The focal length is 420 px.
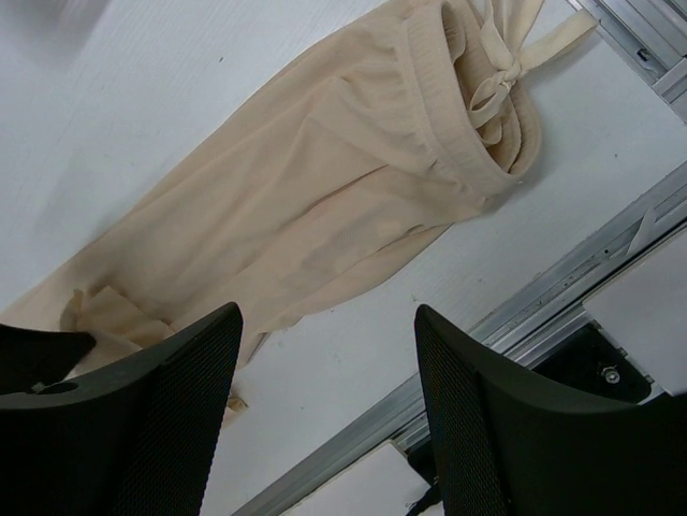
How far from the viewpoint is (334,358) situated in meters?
0.38

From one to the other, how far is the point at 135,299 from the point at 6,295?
0.579ft

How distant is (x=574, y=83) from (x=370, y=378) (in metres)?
0.28

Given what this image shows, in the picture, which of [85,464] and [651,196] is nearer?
[85,464]

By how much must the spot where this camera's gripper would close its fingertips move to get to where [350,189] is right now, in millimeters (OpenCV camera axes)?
(12, -76, 185)

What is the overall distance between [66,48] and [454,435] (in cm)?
44.8

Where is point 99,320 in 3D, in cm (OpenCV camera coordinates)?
(-24.2, 5.6, 41.2)

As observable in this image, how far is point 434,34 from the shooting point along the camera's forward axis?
0.27 metres

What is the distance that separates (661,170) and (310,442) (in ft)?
1.22

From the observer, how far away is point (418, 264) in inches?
13.43

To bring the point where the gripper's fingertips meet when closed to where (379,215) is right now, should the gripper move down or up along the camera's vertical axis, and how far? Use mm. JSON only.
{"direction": "up", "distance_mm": 55}

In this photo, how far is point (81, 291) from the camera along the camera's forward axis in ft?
1.40

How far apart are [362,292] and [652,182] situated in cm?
22.5

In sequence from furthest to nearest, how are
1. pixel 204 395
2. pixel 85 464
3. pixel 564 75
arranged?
pixel 564 75, pixel 204 395, pixel 85 464

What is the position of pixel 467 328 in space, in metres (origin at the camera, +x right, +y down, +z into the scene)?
(0.102, 0.053, 0.346)

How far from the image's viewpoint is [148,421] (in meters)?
0.08

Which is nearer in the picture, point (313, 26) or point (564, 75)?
point (564, 75)

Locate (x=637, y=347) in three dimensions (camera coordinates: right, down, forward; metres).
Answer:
(0.220, 0.062, 0.311)

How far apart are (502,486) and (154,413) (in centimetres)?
6.6

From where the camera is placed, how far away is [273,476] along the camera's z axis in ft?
1.44

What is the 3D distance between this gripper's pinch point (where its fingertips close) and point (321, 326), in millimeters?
232

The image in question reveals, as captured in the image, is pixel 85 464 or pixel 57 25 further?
pixel 57 25

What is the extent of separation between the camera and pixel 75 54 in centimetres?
36.8

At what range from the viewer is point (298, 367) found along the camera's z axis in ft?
1.30

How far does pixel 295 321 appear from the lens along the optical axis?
1.257 feet

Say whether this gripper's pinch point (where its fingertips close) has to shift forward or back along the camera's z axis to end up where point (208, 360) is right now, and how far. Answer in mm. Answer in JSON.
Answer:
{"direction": "back", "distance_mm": 35}

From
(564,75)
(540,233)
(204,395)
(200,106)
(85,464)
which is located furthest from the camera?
(200,106)
